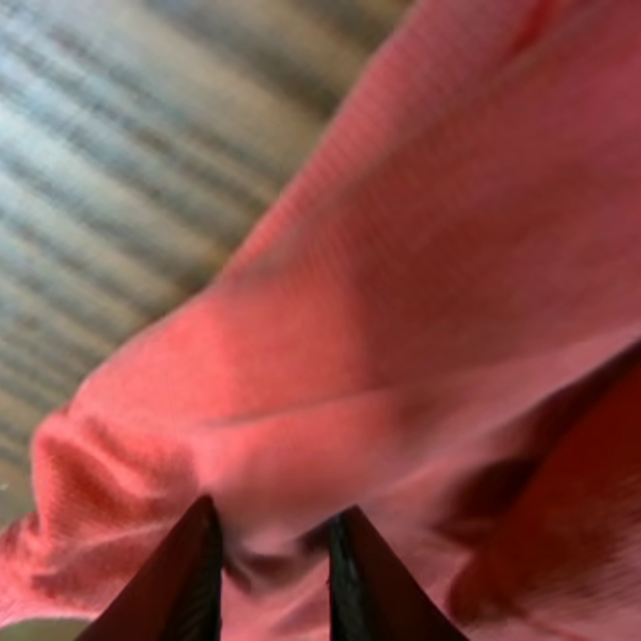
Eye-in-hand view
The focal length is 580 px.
<question>In image space from the wrist cam, does the gripper go up or down toward the red cloth @ (x=431, y=365)? Answer in a sentence.</question>
<answer>For the jaws to point directly at the red cloth @ (x=431, y=365), the camera frame direction is up.</answer>
<question>How far do the fingertips need to slide left or right to match up with the red cloth @ (x=431, y=365)? Answer in a sentence.</question>
<answer>I need to move sideways to line up with the red cloth @ (x=431, y=365), and the move is 19 millimeters to the right.</answer>
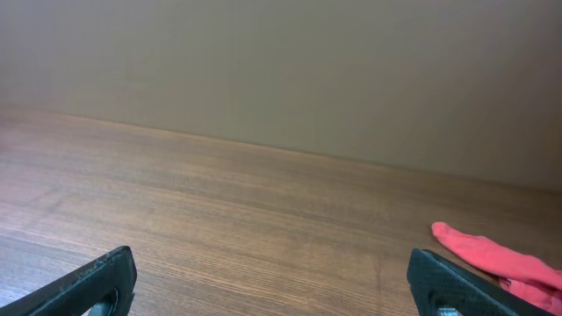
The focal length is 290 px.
<question>In image space from the wrist cam, does the gripper go up or down toward the red cloth @ (x=529, y=279)? Answer in a sentence.</question>
<answer>For the jaws to point directly at the red cloth @ (x=529, y=279), the camera frame direction is down.</answer>
<question>How far do the fingertips need to slide left or right to match up with the red cloth @ (x=529, y=279)? Answer in a sentence.</question>
<answer>I need to move sideways to line up with the red cloth @ (x=529, y=279), and the move is 293 millimeters to the right.</answer>
